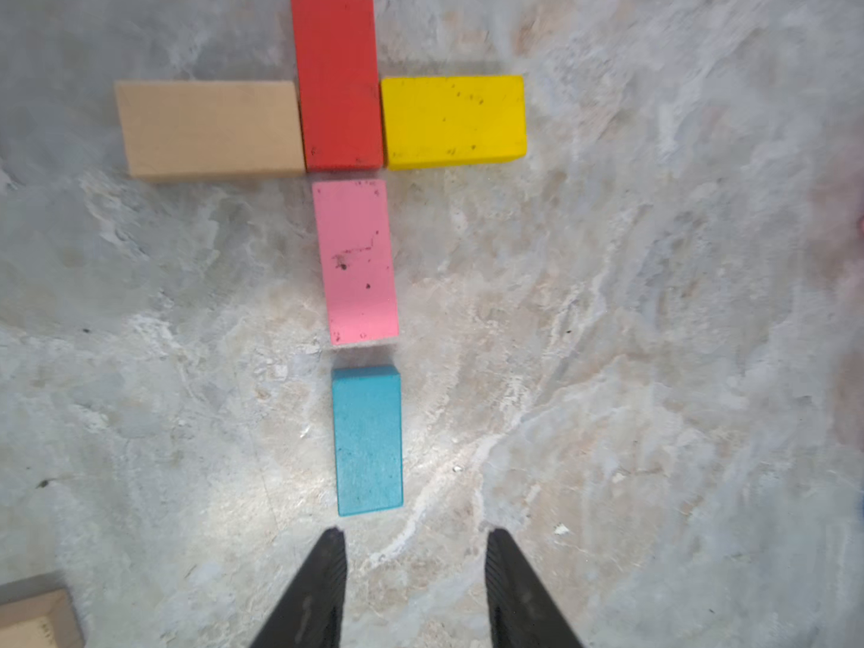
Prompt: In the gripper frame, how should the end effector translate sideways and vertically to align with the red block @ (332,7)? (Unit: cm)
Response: 3.1 cm to the left, 11.6 cm up

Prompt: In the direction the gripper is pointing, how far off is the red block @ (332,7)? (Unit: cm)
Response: 11.5 cm

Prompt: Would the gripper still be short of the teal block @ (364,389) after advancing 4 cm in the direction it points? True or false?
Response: true

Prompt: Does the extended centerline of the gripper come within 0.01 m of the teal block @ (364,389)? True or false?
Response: false

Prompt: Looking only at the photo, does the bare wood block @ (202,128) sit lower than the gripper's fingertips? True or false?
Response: false

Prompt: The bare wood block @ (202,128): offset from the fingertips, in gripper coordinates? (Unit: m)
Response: 0.077 m to the left, 0.080 m up, 0.092 m forward

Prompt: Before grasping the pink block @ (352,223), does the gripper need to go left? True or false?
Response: true

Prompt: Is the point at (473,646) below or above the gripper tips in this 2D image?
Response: below

